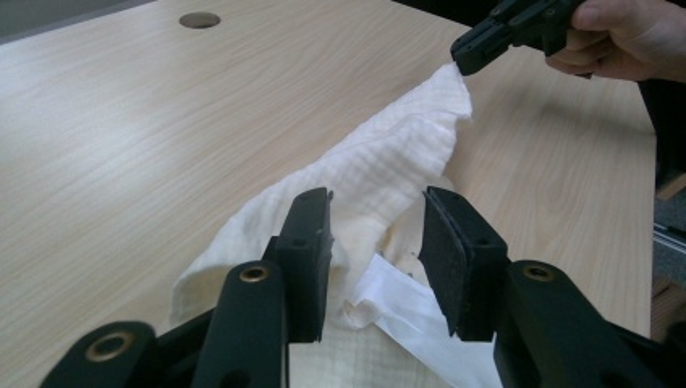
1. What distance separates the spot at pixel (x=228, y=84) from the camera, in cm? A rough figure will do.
It's 35 cm away.
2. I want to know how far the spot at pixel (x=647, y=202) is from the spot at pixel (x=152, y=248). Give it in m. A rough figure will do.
About 0.38 m apart.
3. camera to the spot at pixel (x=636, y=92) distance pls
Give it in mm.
About 415 mm from the camera.
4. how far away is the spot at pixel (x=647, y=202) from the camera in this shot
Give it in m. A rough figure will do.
Maybe 0.29 m.
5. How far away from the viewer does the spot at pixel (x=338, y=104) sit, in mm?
Its depth is about 342 mm.
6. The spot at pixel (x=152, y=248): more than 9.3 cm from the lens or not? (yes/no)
Yes
